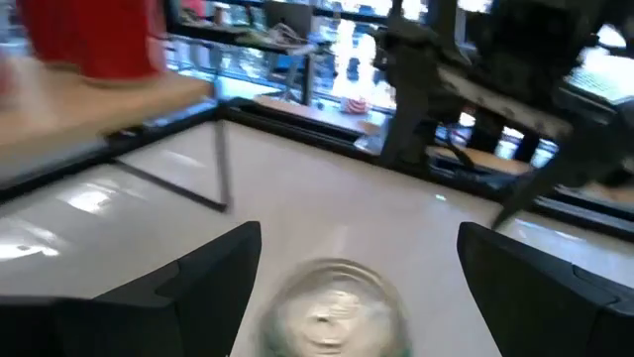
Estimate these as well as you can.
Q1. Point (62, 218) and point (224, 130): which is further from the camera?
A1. Point (224, 130)

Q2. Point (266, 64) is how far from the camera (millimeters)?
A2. About 2795 millimetres

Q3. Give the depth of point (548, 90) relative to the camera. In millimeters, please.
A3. About 194 millimetres

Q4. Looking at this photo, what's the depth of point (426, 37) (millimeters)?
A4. About 210 millimetres

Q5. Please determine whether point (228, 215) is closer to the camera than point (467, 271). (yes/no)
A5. No

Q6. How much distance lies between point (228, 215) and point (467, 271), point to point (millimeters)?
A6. About 302 millimetres

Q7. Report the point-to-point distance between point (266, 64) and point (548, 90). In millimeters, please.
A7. About 2840 millimetres

